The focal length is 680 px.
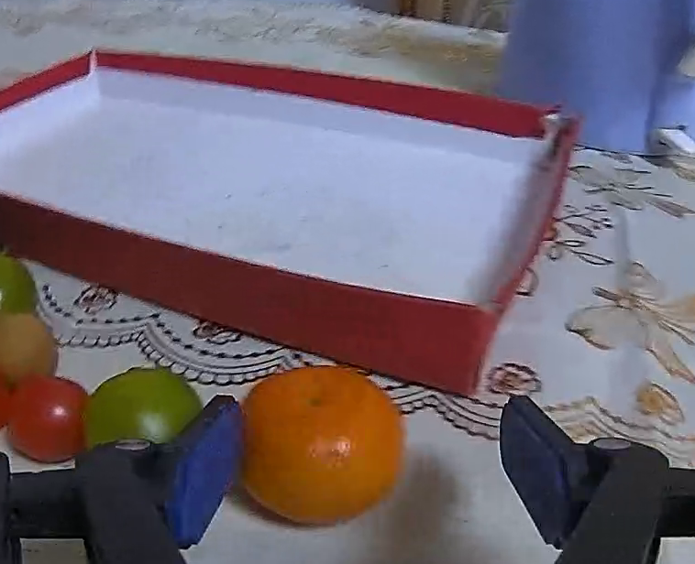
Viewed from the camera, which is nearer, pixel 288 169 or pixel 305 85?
pixel 288 169

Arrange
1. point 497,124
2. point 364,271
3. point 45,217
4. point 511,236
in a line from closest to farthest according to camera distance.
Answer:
point 45,217 → point 364,271 → point 511,236 → point 497,124

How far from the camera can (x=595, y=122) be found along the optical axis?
399mm

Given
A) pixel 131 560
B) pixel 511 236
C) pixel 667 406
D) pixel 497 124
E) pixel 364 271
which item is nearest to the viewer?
pixel 131 560

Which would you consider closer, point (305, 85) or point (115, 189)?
point (115, 189)

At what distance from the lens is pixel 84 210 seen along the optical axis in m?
0.312

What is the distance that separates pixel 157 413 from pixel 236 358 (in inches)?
2.58

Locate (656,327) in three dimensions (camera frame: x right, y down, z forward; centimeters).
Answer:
(12.1, 1.9, 25.1)

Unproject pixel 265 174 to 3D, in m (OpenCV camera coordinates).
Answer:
(-0.042, -0.055, 0.346)

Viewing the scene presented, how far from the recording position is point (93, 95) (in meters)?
0.441

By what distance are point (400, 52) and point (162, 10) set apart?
0.290 metres

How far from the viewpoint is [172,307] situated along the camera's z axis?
248 millimetres

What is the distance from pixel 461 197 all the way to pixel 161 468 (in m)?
0.257

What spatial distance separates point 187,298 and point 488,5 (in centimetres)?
81.5

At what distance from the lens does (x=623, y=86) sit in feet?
1.253

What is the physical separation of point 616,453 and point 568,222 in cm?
24.2

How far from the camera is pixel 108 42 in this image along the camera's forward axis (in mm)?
567

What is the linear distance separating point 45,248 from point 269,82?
0.191 metres

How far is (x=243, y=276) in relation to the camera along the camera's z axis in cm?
22.2

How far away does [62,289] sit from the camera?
0.260 m

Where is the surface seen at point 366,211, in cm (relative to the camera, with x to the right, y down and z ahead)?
(0.9, -3.2, 31.7)

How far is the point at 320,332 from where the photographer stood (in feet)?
0.737
